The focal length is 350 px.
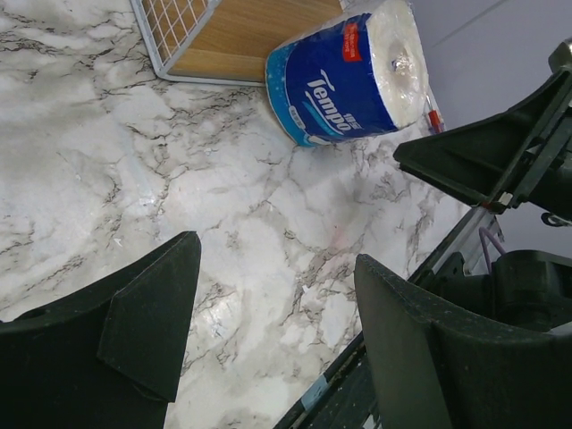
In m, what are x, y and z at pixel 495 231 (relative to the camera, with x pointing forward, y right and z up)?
(0.683, 0.408, -0.026)

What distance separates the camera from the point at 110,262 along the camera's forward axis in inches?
8.47

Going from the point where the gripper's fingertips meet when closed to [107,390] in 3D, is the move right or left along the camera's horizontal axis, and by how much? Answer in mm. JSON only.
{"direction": "left", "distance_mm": 31}

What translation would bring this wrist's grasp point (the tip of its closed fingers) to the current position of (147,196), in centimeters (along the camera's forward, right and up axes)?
(9.2, -9.1, 3.4)

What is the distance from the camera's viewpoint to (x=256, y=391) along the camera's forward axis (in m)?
0.262

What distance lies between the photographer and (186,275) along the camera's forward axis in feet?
0.408

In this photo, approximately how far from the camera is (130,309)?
0.282 ft

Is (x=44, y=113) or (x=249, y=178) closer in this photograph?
(x=44, y=113)

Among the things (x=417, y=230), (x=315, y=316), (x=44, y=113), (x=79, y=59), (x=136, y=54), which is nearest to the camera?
(x=44, y=113)

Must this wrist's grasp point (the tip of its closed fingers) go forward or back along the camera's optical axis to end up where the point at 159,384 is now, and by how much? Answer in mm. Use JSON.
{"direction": "back", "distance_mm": 52}

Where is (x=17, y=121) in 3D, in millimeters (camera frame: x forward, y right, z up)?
(200, -156, 56)

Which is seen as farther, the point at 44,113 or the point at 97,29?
the point at 97,29

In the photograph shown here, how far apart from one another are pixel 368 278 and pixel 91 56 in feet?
0.789

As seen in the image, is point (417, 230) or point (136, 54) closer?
point (136, 54)

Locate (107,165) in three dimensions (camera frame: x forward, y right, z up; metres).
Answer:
(0.228, -0.118, 0.035)

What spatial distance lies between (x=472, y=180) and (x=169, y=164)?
22.6cm

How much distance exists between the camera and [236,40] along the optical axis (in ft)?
1.036

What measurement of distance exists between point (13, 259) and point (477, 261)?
0.630 metres

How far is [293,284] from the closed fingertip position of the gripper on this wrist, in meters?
0.167

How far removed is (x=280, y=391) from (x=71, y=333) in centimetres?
24.5

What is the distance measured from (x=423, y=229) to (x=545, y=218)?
20.1 cm

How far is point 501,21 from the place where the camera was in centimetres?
56.0

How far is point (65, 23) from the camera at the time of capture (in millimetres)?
231

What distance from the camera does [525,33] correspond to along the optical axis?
546 mm

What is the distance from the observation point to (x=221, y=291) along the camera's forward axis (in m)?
0.262

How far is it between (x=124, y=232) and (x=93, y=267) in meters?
0.029

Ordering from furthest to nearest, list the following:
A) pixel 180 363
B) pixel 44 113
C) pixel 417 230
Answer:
pixel 417 230, pixel 44 113, pixel 180 363
